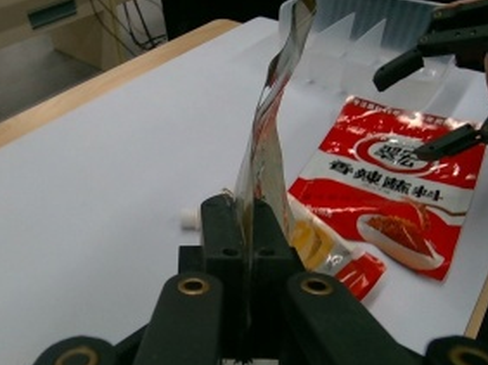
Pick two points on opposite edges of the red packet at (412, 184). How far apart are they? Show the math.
Real span: about 15.7 cm
Edge pixels: (323, 142), (465, 210)
Span in the image = sqrt((465 - 323)^2 + (210 - 142)^2) = 157 px
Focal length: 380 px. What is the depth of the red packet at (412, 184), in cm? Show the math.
Depth = focal length * real span / span in the image = 380 * 15.7 / 157 = 38.0 cm
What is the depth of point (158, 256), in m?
0.339
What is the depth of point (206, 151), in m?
0.443
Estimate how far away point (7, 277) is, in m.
0.329
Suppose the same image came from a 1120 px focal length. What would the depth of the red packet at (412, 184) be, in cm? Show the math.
Depth = focal length * real span / span in the image = 1120 * 15.7 / 157 = 112.0 cm
